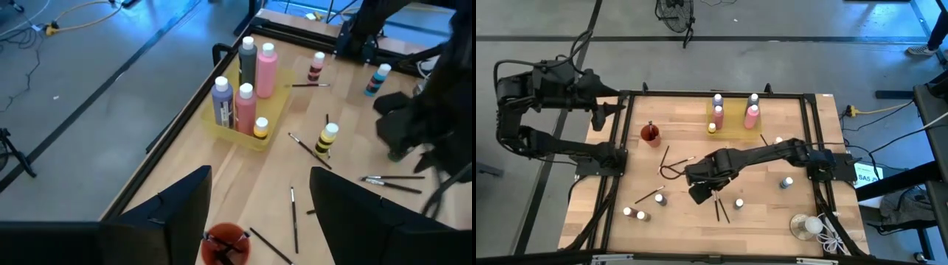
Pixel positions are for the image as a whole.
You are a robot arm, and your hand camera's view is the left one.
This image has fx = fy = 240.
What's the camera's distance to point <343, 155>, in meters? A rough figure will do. about 0.60 meters
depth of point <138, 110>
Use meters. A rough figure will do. about 1.78 meters
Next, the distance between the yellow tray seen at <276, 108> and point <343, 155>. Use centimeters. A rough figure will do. about 22 centimeters
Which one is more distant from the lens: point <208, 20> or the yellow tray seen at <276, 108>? point <208, 20>
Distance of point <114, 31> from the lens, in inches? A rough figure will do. about 92 inches
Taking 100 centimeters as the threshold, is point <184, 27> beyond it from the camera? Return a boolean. true
